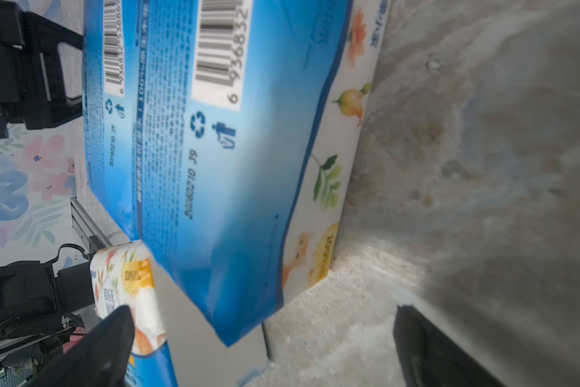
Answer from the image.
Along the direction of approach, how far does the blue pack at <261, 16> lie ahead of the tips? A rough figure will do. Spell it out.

Two centimetres

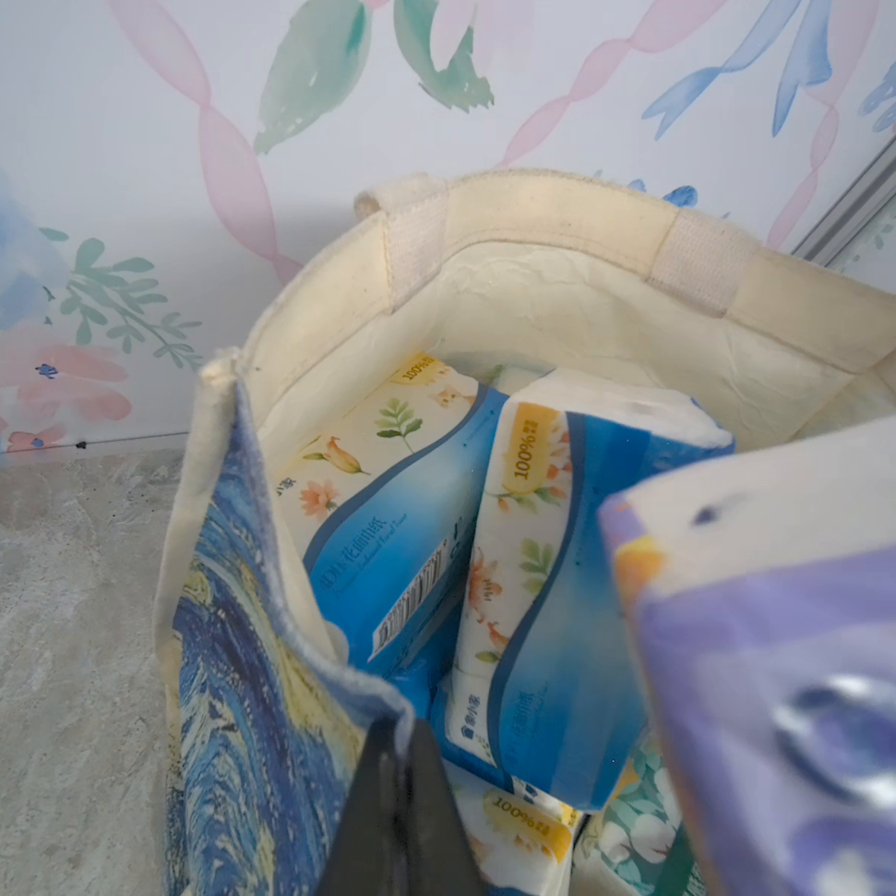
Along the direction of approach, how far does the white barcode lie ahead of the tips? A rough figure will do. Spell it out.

Seven centimetres

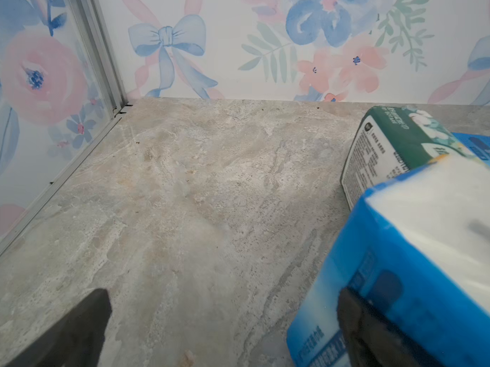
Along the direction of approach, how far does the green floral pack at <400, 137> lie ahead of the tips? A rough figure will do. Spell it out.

Ten centimetres

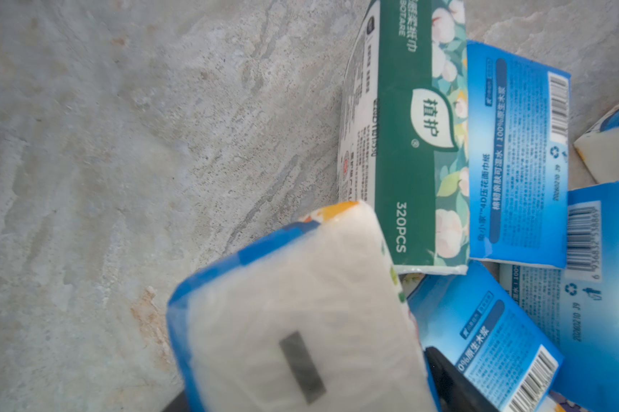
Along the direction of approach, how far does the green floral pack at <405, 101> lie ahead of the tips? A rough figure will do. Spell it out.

Seven centimetres

